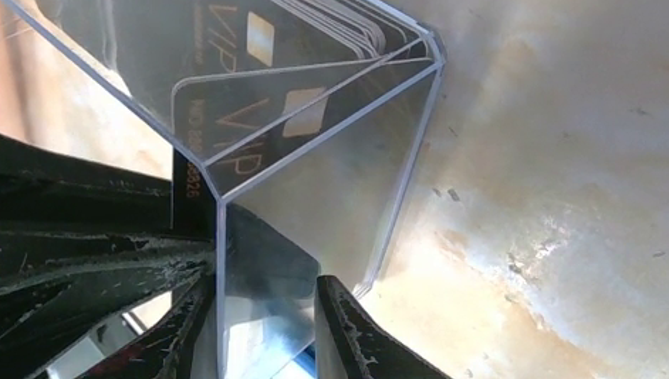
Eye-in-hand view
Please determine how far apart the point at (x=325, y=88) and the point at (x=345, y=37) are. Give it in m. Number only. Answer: 0.015
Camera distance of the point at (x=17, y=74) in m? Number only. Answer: 0.323
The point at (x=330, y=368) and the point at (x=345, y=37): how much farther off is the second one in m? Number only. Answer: 0.023
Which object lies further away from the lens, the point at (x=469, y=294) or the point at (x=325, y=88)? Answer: point at (x=469, y=294)
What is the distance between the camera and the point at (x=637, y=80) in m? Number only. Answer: 0.106
